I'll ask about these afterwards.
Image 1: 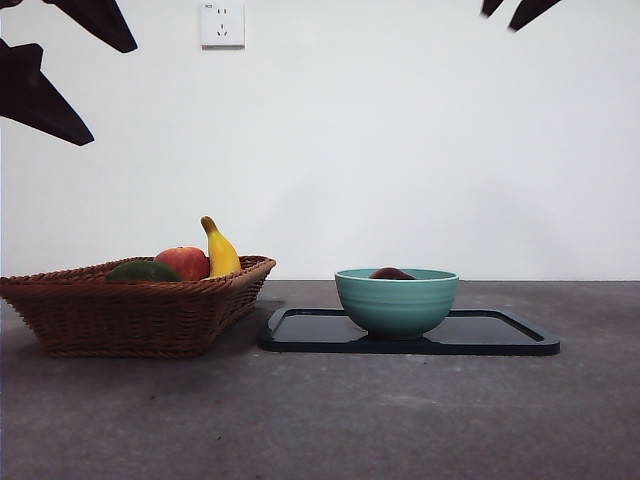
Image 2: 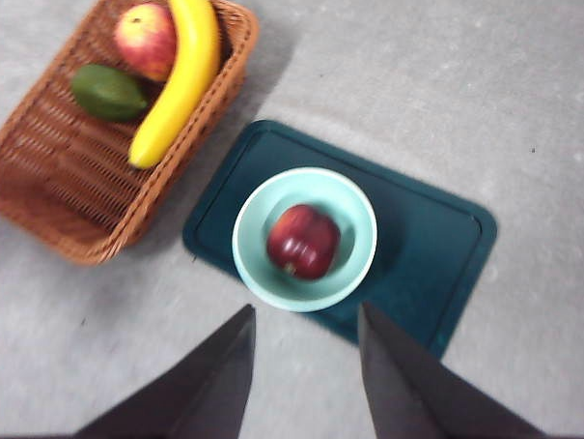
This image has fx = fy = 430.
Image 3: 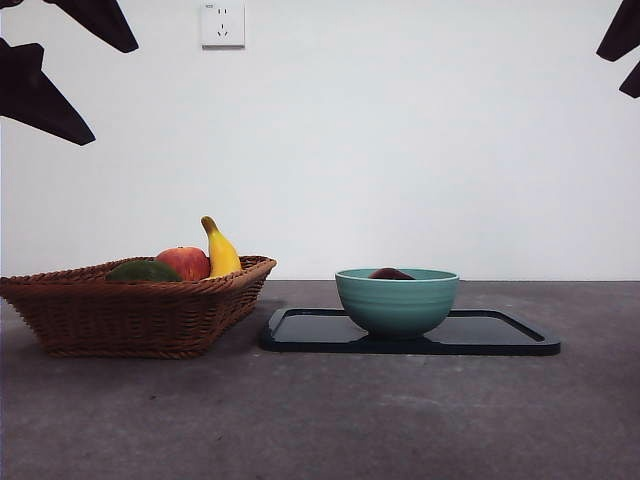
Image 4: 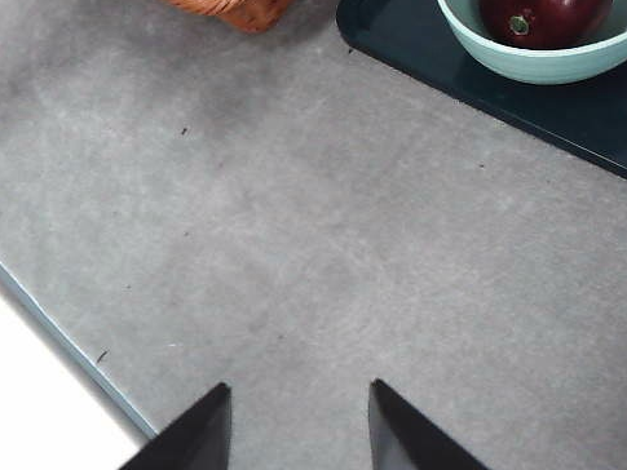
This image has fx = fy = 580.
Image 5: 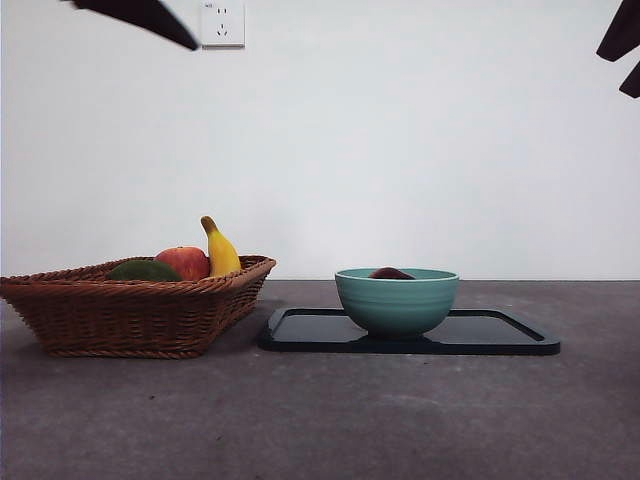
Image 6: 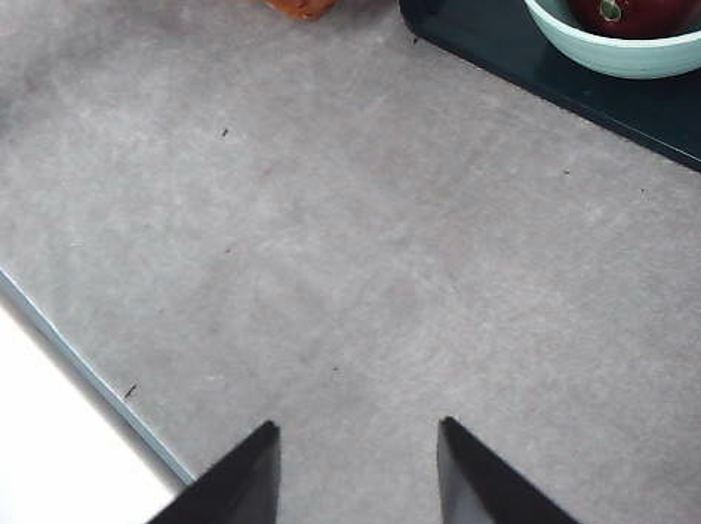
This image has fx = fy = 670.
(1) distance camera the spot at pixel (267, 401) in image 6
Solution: Maybe 32.8 cm.
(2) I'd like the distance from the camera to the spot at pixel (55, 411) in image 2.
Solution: Its depth is about 41.1 cm.
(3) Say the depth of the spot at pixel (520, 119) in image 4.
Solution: Roughly 31.5 cm.
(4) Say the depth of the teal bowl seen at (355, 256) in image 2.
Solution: Roughly 37.1 cm.
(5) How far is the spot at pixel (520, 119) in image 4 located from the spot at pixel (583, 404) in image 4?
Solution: roughly 14.7 cm
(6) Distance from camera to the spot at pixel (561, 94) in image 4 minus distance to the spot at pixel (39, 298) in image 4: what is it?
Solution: About -6.7 cm.
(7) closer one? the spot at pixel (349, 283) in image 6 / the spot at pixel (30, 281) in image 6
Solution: The spot at pixel (349, 283) in image 6 sits closer.
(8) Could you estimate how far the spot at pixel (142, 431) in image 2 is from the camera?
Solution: Roughly 6.8 cm from the viewpoint.
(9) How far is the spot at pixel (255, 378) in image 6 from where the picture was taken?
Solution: About 33.4 cm.
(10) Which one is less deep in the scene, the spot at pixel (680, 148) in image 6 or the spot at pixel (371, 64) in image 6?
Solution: The spot at pixel (680, 148) in image 6.
